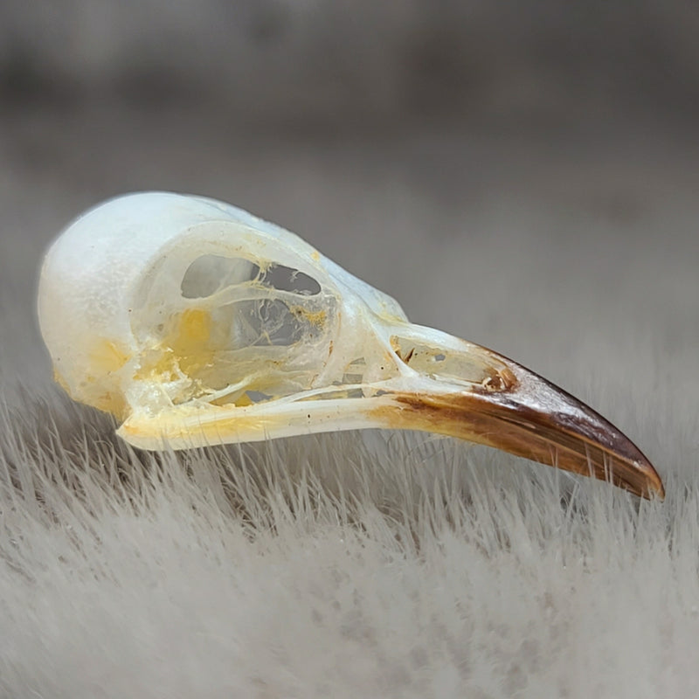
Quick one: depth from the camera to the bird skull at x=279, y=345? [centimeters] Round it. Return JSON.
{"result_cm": 11}
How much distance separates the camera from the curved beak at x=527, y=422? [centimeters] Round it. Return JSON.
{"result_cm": 10}
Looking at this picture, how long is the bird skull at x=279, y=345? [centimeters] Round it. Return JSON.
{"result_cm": 4}
